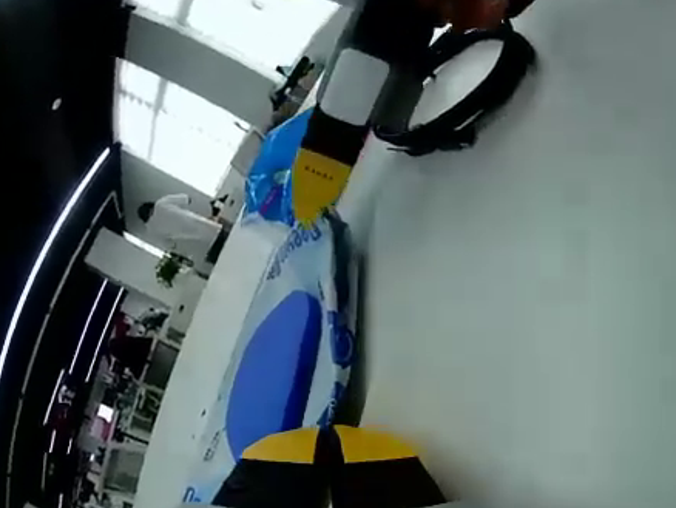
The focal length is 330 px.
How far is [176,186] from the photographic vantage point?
163.08 inches

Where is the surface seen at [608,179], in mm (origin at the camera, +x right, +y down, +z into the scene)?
(87, -26, 77)

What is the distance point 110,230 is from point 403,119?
539.5 cm

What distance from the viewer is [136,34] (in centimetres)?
205.1

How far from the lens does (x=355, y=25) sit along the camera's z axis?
10.9cm

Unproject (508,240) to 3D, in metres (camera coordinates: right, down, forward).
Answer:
(0.061, -0.006, 0.106)

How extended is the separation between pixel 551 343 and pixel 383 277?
9.7 cm

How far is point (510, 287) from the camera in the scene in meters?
0.097

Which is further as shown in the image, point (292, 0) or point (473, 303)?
point (292, 0)

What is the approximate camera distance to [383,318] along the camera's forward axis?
0.147 metres

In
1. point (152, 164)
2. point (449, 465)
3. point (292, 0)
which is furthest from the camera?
point (152, 164)

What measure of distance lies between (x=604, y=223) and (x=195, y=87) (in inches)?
129.04

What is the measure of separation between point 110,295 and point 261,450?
5450mm

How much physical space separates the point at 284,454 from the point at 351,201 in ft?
0.640

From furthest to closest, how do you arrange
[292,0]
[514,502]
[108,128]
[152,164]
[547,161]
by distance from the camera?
[152,164]
[108,128]
[292,0]
[547,161]
[514,502]

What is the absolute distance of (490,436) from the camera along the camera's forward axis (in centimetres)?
7.6

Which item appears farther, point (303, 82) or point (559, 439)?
point (303, 82)

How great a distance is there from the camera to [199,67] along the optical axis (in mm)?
2365

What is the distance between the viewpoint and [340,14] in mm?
1803

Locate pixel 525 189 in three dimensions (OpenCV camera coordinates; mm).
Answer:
(71, -26, 109)

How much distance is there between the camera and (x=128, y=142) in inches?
140.08

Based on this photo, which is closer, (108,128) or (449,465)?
(449,465)

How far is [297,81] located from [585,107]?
228.1 cm
